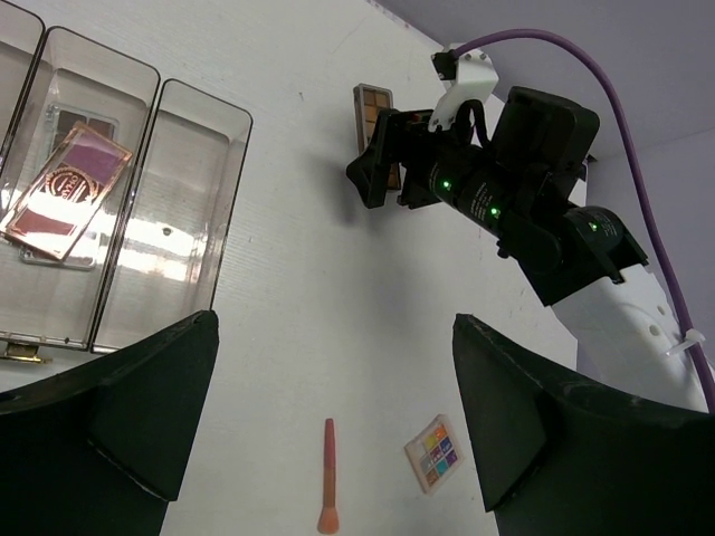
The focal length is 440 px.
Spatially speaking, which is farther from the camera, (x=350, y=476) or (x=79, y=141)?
(x=350, y=476)

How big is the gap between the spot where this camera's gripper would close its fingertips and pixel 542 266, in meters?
0.24

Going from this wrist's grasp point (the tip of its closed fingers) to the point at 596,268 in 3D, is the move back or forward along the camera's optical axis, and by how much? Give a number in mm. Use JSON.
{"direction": "forward", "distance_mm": 163}

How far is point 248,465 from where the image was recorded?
42.3cm

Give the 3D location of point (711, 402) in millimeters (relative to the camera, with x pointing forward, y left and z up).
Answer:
(285, -238, -86)

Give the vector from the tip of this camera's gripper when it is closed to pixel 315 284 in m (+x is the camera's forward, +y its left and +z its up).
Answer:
(0.331, 0.031, 0.004)

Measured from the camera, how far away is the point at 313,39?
505mm

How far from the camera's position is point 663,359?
293 mm

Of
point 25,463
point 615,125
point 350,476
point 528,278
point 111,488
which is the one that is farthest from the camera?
point 615,125

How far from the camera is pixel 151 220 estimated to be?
393 millimetres

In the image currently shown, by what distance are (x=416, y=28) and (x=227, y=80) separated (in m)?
0.32

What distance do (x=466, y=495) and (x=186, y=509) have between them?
0.37 meters

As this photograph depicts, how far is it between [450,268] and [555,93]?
362mm

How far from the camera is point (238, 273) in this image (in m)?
0.43

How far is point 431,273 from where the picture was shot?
1.895 ft

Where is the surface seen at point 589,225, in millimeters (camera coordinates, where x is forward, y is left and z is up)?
(327, -180, 35)

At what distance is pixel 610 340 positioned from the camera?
12.44 inches

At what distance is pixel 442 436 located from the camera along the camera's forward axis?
1.844 feet

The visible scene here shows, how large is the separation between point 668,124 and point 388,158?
0.59 meters

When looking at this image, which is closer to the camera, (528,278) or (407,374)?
(528,278)

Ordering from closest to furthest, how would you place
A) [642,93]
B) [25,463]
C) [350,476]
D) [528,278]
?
[25,463]
[528,278]
[350,476]
[642,93]

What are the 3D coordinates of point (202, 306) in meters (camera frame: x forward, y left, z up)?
(0.411, 0.137, -0.032)

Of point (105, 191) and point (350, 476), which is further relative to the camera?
point (350, 476)

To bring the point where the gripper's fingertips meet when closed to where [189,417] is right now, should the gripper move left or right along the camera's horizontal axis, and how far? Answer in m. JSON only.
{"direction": "left", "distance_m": 0.041}

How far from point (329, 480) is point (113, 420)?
0.43 m

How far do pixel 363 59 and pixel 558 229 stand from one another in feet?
1.13

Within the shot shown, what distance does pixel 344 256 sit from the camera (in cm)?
50.4
